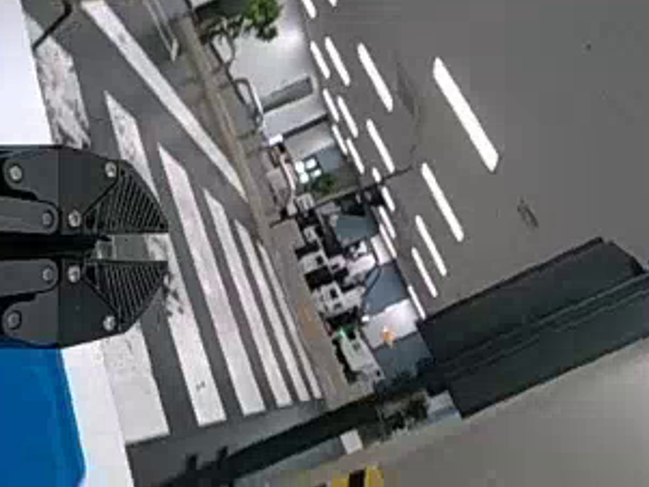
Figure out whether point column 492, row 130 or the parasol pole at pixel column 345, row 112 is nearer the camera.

Not in this picture

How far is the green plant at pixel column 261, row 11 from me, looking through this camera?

7.6 m

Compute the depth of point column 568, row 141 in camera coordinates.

3.2 m

